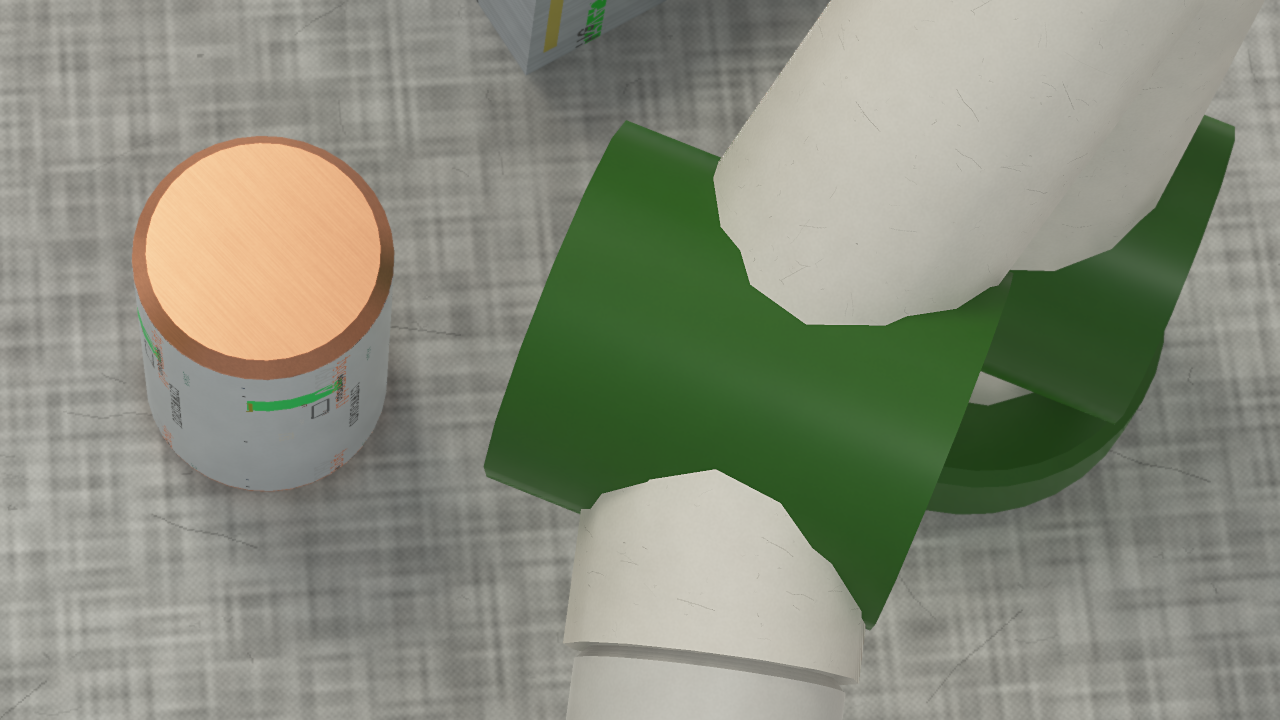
What is the distance between the can near x=264, y=311 and the spot at pixel x=175, y=331, measured point to point?
1: 25 mm 2: 13 mm
1
How much distance separates the camera from the can near x=264, y=311?
1: 2101 mm 2: 1478 mm 3: 1039 mm 4: 730 mm
3
Tell me how far into the scene the spot at pixel x=175, y=331 sits, measured from the camera.
1: 441 mm 2: 1036 mm 3: 676 mm 4: 1587 mm
2
Estimate the distance from the camera to the spot at pixel x=338, y=369.
1: 1876 mm 2: 1050 mm 3: 588 mm 4: 3350 mm
2
I want to know how far the spot at pixel x=245, y=351 is from the camera.
1: 561 mm 2: 1034 mm
2
farther from camera: the spot at pixel x=647, y=162 than the spot at pixel x=289, y=142?
1: Yes 2: No
2
How far is the spot at pixel x=245, y=351 located from the spot at pixel x=1093, y=388?
1: 240 mm 2: 397 mm 3: 656 mm
1
For this image, determine the depth of the spot at pixel x=1093, y=388.
1: 1053 mm 2: 1925 mm
1
